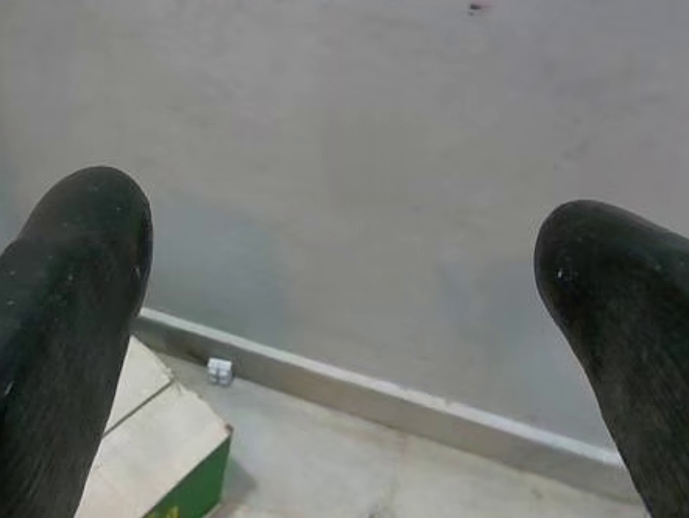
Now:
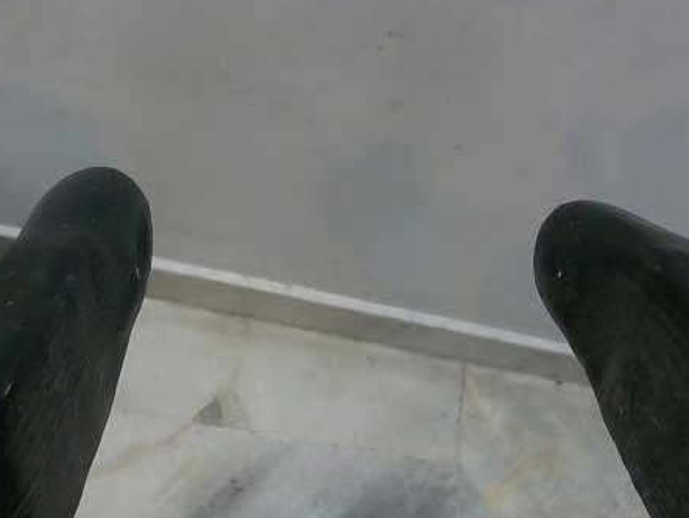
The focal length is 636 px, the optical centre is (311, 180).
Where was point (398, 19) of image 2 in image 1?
[577, 144]
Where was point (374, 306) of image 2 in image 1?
[541, 434]
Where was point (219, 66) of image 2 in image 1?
[398, 184]
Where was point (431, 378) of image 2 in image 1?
out of view
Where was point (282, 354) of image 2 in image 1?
[441, 476]
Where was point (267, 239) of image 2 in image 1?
[431, 353]
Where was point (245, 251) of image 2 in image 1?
[408, 364]
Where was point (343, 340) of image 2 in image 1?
[505, 468]
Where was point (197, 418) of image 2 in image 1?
out of view
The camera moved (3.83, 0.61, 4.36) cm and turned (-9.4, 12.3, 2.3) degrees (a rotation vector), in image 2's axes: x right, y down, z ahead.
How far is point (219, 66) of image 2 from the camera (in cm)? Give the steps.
In image 1: (398, 184)
Lens distortion: small
Corrected for the turn = (398, 184) rotated by (9.4, -12.3, -2.3) degrees = (259, 78)
Disparity in x = 259 − 219 = 40 px
Pixels from centre = 259 − 311 = -52 px
Depth = (focal length × move right − pixels from centre × move ahead) / disparity = (636 × 3.83 − (-52) × 4.36) / 40 = (2435.88 − (-226.72)) / 40 = 2662.6 / 40 = 66.6 cm
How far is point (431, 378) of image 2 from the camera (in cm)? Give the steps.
In image 1: out of view, so can't triangulate
Estimated depth ≈ 99.9 cm
